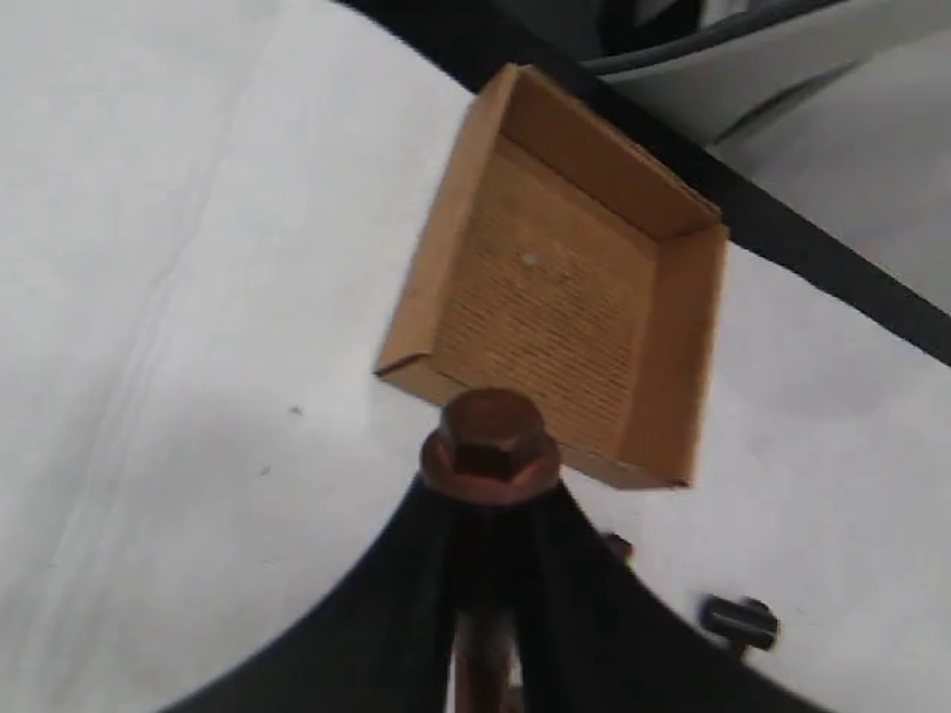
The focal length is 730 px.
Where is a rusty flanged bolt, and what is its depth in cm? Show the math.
Pixel: (491, 453)
Edges: (424, 446), (556, 446)
Apparent size = 556 - 424 = 132 px
Physical size: about 1.9 cm
Depth = focal length * physical size / apparent size = 730 * 1.9 / 132 = 10.5 cm
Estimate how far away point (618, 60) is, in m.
0.43
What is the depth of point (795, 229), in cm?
56.2
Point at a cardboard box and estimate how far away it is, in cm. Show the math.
Pixel: (562, 282)
Edges: (429, 224), (713, 328)
Apparent size = sqrt((713 - 429)^2 + (328 - 224)^2) = 302 px
Physical size: about 15.5 cm
Depth = focal length * physical size / apparent size = 730 * 15.5 / 302 = 37.5 cm
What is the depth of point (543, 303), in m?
0.38
